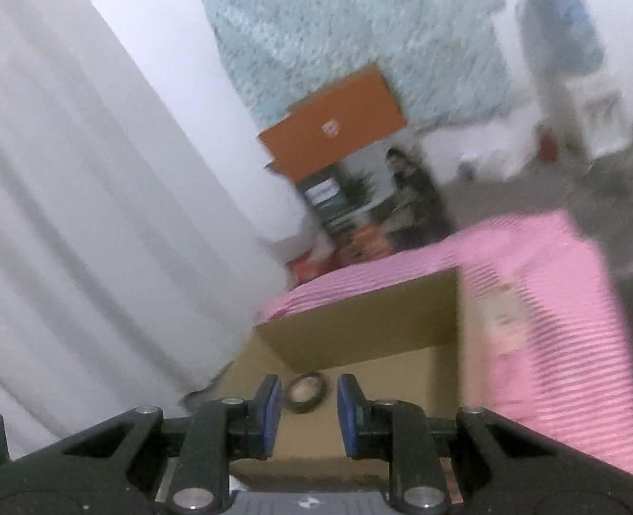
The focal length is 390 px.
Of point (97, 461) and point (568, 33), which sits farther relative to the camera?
point (568, 33)

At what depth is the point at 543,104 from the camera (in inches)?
59.10

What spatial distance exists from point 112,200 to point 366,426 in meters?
1.533

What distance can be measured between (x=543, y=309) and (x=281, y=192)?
159.1cm

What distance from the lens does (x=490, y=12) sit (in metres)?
1.342

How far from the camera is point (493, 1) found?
4.301 ft

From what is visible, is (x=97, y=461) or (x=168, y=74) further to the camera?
(x=168, y=74)

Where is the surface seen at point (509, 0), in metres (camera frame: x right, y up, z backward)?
(0.818, 1.117, -1.281)

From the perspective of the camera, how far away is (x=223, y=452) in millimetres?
70

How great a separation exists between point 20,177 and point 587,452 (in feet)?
5.204

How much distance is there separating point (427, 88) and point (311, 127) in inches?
30.36

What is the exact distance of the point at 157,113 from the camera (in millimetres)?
1384

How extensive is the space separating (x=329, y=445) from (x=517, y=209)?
4.182ft

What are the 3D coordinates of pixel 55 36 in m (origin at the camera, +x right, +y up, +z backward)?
(-1.024, 0.913, -1.143)

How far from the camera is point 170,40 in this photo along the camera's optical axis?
58.08 inches

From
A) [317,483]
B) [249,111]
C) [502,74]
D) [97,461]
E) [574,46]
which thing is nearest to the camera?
[97,461]

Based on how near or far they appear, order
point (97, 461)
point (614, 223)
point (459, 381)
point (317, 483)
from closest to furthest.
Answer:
point (97, 461)
point (317, 483)
point (459, 381)
point (614, 223)

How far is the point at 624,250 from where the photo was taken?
0.926 m

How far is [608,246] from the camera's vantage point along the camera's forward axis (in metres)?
0.979

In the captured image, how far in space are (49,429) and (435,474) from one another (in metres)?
1.345

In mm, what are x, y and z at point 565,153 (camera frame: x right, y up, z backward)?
(1106, 487, -1475)

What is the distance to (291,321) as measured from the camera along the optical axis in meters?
0.534

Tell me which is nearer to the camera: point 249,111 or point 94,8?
point 94,8
